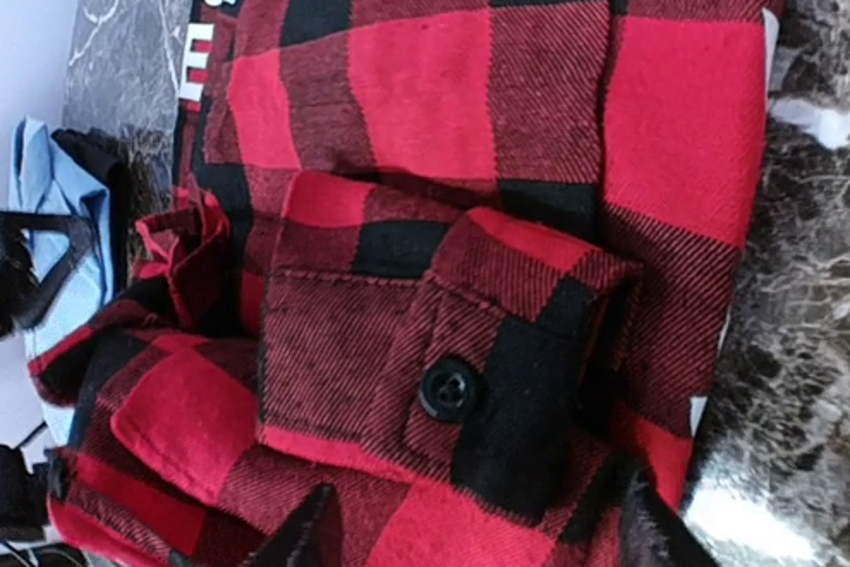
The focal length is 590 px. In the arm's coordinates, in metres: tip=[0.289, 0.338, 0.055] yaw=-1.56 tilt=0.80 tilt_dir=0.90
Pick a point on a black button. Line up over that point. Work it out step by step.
Black button: pixel (450, 382)
Spot straight below the gripper: (510, 494)
Offset right in the image ≈ -0.012 m
Offset up in the image ≈ 0.021 m
Image right, in the arm's axes = (cos(yaw), sin(yaw)) = (cos(-1.56), sin(-1.56)) = (0.011, -1.000)
Image up, in the arm's axes = (-sin(yaw), cos(yaw)) = (1.000, 0.011)
Move = offset right × image right + offset up × image up = -0.012 × (0.011, -1.000) + 0.021 × (1.000, 0.011) = (0.021, 0.012) m
New position = tip + move = (0.289, 0.338) + (0.021, 0.012) = (0.310, 0.350) m
Distance to move = √(0.021² + 0.012²) = 0.024 m
Lined up before moving (within 0.02 m)? 0.024 ≥ 0.02, so no
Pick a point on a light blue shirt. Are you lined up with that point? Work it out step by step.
Light blue shirt: pixel (50, 184)
Spot straight below the gripper: (510, 494)
Offset right in the image ≈ -0.380 m
Offset up in the image ≈ 0.078 m
Image right, in the arm's axes = (cos(yaw), sin(yaw)) = (cos(-1.56), sin(-1.56)) = (0.011, -1.000)
Image up, in the arm's axes = (-sin(yaw), cos(yaw)) = (1.000, 0.011)
Move = offset right × image right + offset up × image up = -0.380 × (0.011, -1.000) + 0.078 × (1.000, 0.011) = (0.074, 0.381) m
New position = tip + move = (0.289, 0.338) + (0.074, 0.381) = (0.363, 0.719) m
Distance to move = √(0.074² + 0.381²) = 0.388 m
Lined up (within 0.02 m)? 0.388 ≥ 0.02, so no
